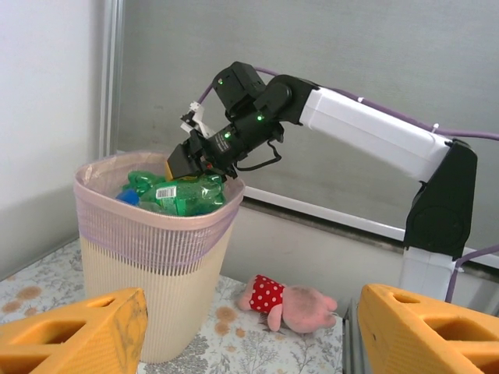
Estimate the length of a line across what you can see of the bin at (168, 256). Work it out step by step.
Physical size ~ 24.4 cm
Edges: (80, 235), (217, 276)
Size in the image = sqrt((217 - 80)**2 + (276 - 235)**2) = 143 px
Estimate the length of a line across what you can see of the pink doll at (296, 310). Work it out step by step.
Physical size ~ 20.3 cm
Edges: (241, 296), (335, 320)
Size in the image = sqrt((335 - 241)**2 + (320 - 296)**2) = 97 px
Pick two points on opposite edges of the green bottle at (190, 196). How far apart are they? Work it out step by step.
Physical size ~ 10.4 cm
Edges: (155, 202), (222, 191)
Size in the image = sqrt((222 - 155)**2 + (202 - 191)**2) = 68 px
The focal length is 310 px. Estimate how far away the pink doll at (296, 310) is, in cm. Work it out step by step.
Distance = focal length * physical size / size in the image = 310 * 20.3 / 97 = 64.9 cm
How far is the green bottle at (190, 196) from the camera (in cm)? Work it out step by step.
Distance = focal length * physical size / size in the image = 310 * 10.4 / 68 = 47.4 cm
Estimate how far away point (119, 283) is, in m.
0.459
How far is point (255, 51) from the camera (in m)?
0.713
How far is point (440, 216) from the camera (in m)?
0.347
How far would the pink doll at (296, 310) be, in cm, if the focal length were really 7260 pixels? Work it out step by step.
Distance = focal length * physical size / size in the image = 7260 * 20.3 / 97 = 1519.4 cm
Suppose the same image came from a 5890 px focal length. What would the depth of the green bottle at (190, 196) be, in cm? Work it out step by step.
Distance = focal length * physical size / size in the image = 5890 * 10.4 / 68 = 900.8 cm
